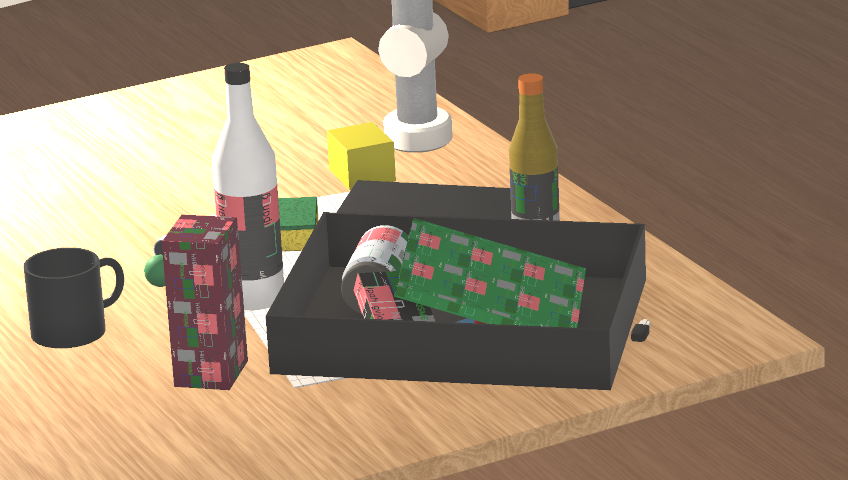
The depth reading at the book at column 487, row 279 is thirteen feet.
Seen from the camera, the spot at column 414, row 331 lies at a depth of twelve feet.
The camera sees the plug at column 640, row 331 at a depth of twelve feet.
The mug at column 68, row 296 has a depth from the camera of thirteen feet.
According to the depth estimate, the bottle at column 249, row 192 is thirteen feet from the camera.
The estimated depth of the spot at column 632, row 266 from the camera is thirteen feet.
